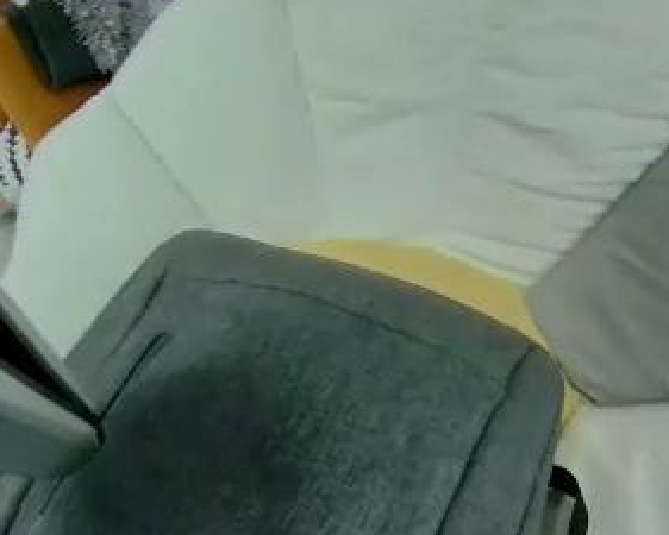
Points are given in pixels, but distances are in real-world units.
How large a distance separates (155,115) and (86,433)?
0.408m

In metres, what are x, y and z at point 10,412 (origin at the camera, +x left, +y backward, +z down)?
(0.087, -0.068, 0.034)

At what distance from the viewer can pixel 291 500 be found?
11.6 centimetres

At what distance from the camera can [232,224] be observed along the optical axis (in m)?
0.428

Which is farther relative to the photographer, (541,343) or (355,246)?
(355,246)

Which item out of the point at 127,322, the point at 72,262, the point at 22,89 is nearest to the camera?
the point at 127,322

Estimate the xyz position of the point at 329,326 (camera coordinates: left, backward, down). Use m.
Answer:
(0.002, -0.178, 0.029)

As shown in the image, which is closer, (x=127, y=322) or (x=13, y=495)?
(x=13, y=495)

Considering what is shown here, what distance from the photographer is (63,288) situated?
1.019 ft

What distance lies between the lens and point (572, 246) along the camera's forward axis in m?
0.348

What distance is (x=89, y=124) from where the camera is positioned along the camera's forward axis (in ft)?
1.287

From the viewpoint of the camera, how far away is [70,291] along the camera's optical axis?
0.310 meters

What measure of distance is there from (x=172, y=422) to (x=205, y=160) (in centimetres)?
34.0

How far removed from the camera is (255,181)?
1.395ft

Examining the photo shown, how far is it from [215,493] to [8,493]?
0.417 ft

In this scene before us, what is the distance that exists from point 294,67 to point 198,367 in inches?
14.57

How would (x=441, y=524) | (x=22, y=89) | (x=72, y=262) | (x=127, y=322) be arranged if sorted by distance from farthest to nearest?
1. (x=22, y=89)
2. (x=72, y=262)
3. (x=127, y=322)
4. (x=441, y=524)

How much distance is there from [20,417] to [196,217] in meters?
0.366

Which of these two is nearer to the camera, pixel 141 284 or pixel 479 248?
pixel 141 284

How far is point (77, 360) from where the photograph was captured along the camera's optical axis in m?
0.187

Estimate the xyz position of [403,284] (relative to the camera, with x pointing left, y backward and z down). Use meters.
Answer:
(-0.040, -0.216, 0.009)

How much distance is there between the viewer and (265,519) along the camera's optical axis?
11.1 cm

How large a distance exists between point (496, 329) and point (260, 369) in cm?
12.8
